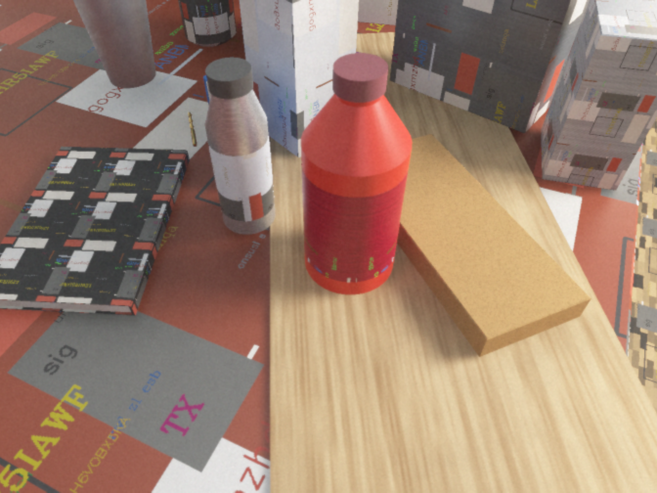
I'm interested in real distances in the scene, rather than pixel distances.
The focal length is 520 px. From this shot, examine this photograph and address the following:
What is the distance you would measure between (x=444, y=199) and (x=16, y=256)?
0.336m

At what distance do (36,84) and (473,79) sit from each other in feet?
1.565

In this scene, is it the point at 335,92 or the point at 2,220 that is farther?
the point at 2,220

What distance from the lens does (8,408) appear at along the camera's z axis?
322 millimetres

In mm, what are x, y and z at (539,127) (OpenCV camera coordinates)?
(206, -117, 526)

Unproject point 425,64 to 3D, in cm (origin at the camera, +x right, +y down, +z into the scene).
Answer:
(9.8, -18.5, 53.7)

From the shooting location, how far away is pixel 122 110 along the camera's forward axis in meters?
0.545

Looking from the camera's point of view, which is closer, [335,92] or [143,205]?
[335,92]

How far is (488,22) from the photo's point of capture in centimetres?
47.2

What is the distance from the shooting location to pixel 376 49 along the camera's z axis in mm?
626

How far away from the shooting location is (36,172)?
1.561 feet

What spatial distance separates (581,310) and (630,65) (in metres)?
0.180

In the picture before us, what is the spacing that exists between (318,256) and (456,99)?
0.271 metres

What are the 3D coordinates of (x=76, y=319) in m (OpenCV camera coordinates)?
(-0.181, 0.052, 0.367)

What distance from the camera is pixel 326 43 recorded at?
16.85 inches

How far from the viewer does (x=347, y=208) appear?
318mm

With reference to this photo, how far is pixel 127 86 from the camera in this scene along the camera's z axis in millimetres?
572

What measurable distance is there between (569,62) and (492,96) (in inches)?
2.91

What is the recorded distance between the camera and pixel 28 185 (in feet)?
1.522

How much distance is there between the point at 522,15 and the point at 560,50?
0.050 meters
